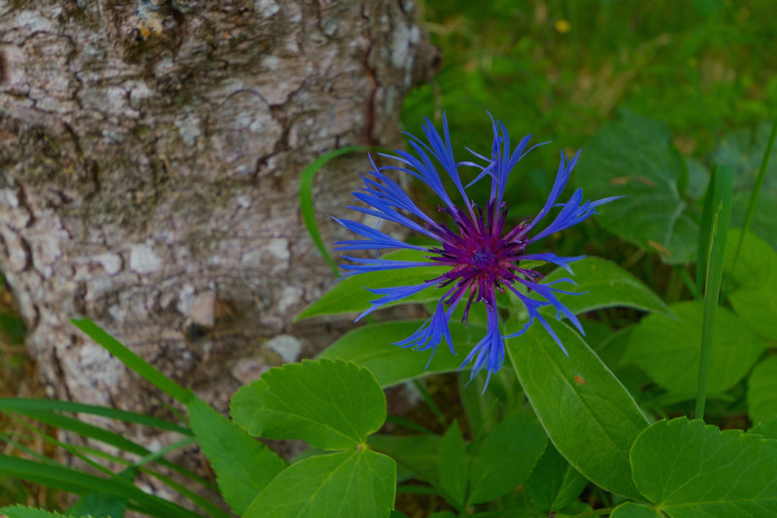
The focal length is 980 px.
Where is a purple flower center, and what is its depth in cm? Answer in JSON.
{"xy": [479, 256], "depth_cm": 22.4}
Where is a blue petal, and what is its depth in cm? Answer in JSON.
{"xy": [381, 264], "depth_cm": 22.4}
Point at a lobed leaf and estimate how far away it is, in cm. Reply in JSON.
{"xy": [313, 404], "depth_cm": 23.0}
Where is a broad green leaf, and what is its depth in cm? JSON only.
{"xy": [579, 405], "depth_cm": 23.4}
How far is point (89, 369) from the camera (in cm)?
31.0
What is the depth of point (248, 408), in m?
0.234
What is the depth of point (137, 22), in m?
0.255
